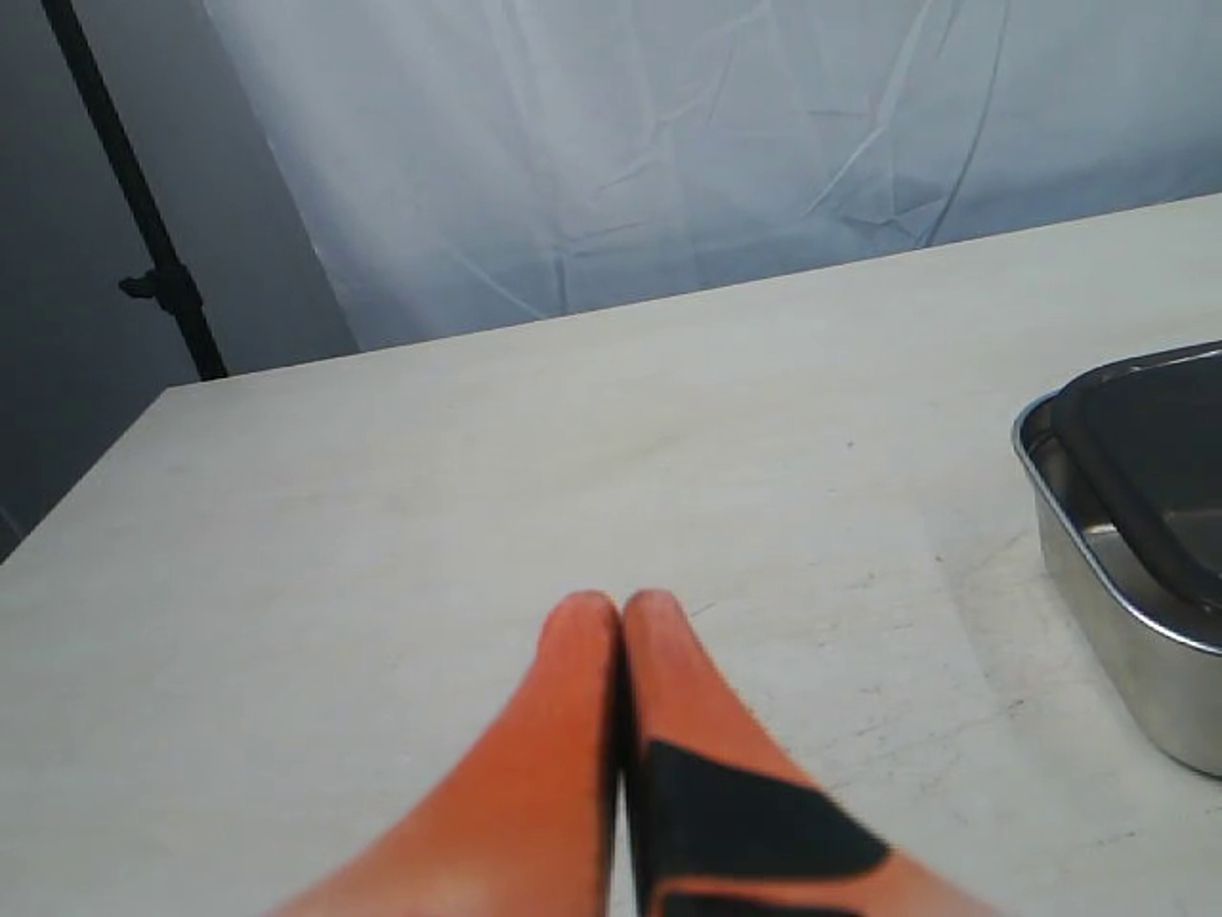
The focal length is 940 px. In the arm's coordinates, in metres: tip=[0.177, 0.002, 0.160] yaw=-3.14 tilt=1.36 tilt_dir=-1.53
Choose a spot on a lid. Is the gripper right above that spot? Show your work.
Lid: at (1135, 421)
Spot straight below the gripper: below the picture
Offset right in the picture ≈ 0.183 m
Offset up in the picture ≈ 0.235 m
Picture right, in the arm's axes = (cos(yaw), sin(yaw)) = (cos(-3.14), sin(-3.14)) = (-1.000, -0.002)
Picture up, in the arm's axes = (-sin(yaw), cos(yaw)) = (0.002, -1.000)
Move = offset right × picture right + offset up × picture up = 0.183 × (-1.000, -0.002) + 0.235 × (0.002, -1.000) = (-0.183, -0.235) m
New position = tip + move = (0.177, 0.002) + (-0.183, -0.235) = (-0.006, -0.233) m
Distance to move = √((-0.183)² + (-0.235)²) = 0.298 m
Lined up (within 0.02 m)? 0.298 ≥ 0.02, so no
